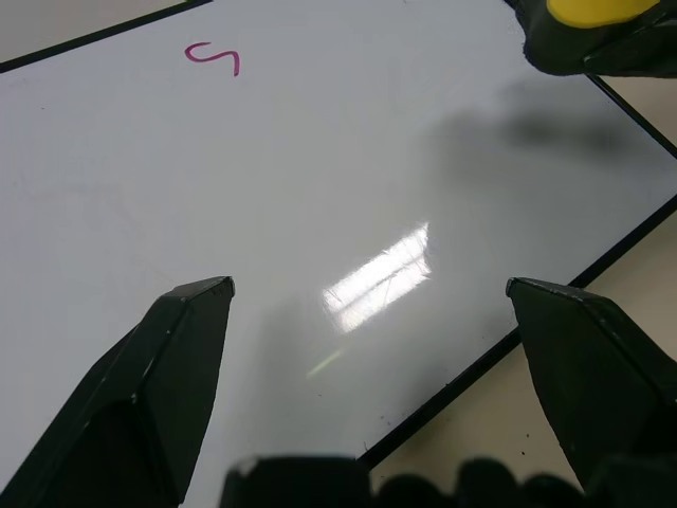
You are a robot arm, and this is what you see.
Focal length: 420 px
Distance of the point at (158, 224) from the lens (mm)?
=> Maybe 152 millimeters.
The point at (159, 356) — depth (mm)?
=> 64 millimeters, roughly.
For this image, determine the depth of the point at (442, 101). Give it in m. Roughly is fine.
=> About 0.19 meters.
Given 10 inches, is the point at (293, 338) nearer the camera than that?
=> yes
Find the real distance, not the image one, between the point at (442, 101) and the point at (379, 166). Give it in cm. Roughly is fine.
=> Approximately 5 centimeters.
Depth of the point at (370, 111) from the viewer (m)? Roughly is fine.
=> Approximately 0.18 meters.
